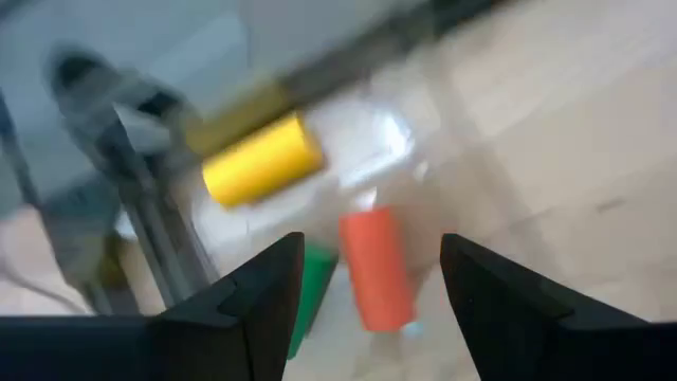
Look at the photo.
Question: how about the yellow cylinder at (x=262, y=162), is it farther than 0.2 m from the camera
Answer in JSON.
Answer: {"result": false}

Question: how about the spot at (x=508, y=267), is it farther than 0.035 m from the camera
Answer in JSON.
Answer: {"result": true}

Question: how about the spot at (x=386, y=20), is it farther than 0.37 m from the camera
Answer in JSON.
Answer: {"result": false}

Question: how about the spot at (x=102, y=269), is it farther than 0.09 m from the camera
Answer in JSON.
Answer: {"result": true}

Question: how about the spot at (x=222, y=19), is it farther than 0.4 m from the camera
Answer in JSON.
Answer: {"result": false}

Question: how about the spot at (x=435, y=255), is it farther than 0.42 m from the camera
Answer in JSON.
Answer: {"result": false}

